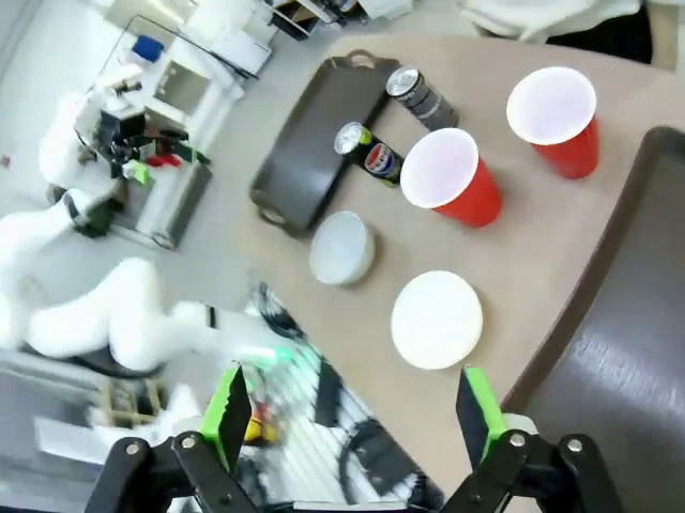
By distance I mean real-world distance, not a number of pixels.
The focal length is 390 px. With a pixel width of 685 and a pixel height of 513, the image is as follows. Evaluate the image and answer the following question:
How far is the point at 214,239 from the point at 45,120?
2.05 meters

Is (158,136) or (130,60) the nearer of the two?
(158,136)

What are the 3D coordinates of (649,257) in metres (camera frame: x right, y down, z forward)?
(0.303, -0.008, 0.308)

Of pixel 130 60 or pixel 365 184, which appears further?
pixel 130 60

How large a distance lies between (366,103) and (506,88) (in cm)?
28.3

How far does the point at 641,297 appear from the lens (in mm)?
305

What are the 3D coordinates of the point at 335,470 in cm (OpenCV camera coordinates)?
(-2.5, 41.1, 70.3)

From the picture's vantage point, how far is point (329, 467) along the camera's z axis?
0.72 m

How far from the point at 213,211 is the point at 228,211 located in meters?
0.36

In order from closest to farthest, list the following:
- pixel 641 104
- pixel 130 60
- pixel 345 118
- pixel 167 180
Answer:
1. pixel 641 104
2. pixel 345 118
3. pixel 130 60
4. pixel 167 180

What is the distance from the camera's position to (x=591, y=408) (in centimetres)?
31.1

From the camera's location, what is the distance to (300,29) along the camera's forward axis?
3.08m

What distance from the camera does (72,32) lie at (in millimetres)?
2395

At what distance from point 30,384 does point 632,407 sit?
386.7cm

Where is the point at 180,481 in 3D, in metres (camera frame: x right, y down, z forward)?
(-0.050, 0.064, 0.095)

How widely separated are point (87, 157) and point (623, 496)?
883mm

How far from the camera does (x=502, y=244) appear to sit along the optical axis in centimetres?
44.1

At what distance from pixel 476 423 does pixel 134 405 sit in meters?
3.31

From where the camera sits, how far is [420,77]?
1.510 feet

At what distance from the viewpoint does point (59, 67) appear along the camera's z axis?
2475mm

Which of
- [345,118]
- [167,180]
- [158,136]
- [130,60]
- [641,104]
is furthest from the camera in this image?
[167,180]

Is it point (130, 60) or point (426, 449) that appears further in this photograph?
point (130, 60)

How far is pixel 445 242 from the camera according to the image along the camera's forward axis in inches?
19.72
